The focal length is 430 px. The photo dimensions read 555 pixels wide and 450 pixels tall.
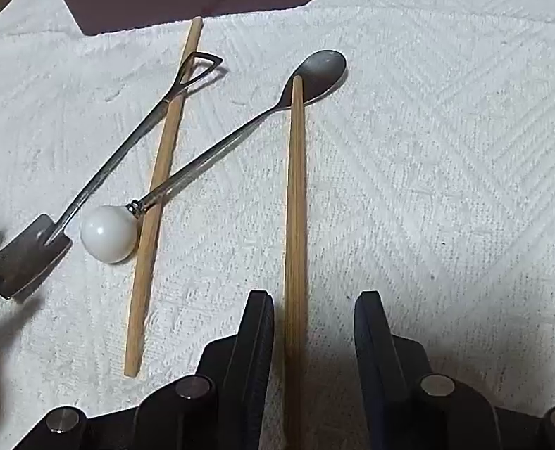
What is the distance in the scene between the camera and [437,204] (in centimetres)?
14.1

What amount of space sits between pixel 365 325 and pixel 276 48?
157mm

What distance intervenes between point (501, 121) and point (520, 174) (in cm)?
2.7

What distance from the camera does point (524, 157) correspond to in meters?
0.142

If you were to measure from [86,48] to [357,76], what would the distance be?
194 millimetres

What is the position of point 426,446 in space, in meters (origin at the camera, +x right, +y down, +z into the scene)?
(0.024, 0.038, 0.064)

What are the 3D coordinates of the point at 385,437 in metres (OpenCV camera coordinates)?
(0.018, 0.038, 0.068)

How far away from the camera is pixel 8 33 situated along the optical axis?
33.1cm

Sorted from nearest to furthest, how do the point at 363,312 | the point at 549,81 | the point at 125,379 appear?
the point at 363,312 → the point at 125,379 → the point at 549,81

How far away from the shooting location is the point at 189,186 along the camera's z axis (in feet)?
0.562

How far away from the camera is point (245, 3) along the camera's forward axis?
0.229 metres

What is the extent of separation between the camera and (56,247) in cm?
16.8

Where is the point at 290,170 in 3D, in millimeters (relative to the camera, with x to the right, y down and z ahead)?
(5, -20, 163)

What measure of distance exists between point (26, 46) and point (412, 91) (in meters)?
0.311

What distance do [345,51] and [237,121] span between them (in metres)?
0.063

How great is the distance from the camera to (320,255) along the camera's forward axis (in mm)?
142

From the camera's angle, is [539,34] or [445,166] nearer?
[445,166]

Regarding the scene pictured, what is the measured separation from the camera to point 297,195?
15.6cm

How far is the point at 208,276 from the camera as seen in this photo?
14.8 centimetres

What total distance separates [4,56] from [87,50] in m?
0.119

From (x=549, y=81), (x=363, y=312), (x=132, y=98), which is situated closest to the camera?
(x=363, y=312)

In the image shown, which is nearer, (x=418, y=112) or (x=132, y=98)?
(x=418, y=112)

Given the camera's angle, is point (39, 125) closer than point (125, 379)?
No
